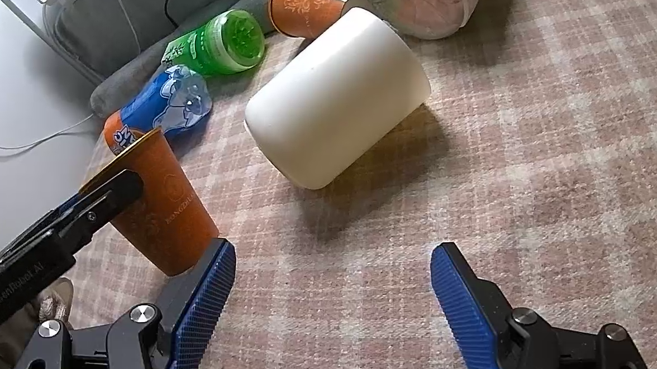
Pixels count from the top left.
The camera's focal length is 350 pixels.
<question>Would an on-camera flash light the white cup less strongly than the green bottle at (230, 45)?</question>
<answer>no</answer>
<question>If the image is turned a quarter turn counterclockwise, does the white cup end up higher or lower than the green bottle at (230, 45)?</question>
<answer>higher</answer>
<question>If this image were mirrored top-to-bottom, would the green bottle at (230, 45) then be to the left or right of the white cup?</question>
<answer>left</answer>
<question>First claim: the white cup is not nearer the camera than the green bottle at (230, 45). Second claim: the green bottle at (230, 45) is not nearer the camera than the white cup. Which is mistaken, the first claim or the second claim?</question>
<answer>the first claim</answer>
